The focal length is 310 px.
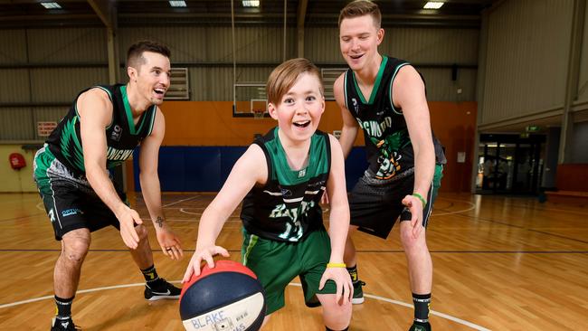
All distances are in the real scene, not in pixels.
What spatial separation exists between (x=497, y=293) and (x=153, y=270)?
3074 millimetres

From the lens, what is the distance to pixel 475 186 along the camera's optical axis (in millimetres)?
12812

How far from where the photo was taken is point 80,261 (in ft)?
6.70

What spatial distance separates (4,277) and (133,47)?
114 inches

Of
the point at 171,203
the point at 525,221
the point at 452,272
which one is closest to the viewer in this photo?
the point at 452,272

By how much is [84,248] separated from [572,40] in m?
12.4

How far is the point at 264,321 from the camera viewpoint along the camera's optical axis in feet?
5.06

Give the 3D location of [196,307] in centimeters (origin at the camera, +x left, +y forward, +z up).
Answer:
(41, 129, -59)

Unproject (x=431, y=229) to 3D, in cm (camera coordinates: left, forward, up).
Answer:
(-257, 575, -119)

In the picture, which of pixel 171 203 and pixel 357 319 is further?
pixel 171 203

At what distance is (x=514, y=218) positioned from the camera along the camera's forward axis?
22.8 ft

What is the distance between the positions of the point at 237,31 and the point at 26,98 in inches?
356

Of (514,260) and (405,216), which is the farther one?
(514,260)

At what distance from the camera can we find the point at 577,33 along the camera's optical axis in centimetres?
882

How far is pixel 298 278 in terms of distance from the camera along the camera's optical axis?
10.4 ft

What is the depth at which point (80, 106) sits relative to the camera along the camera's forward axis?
2.06m

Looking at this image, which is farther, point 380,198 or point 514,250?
point 514,250

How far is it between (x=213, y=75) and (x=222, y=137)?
2537mm

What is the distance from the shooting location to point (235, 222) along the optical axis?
6.46m

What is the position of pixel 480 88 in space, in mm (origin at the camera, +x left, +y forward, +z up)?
(-7670, 12664, 3176)

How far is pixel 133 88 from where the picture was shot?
7.24ft

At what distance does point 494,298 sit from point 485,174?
12.9 m

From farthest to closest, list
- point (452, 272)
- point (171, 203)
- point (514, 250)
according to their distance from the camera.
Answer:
point (171, 203)
point (514, 250)
point (452, 272)
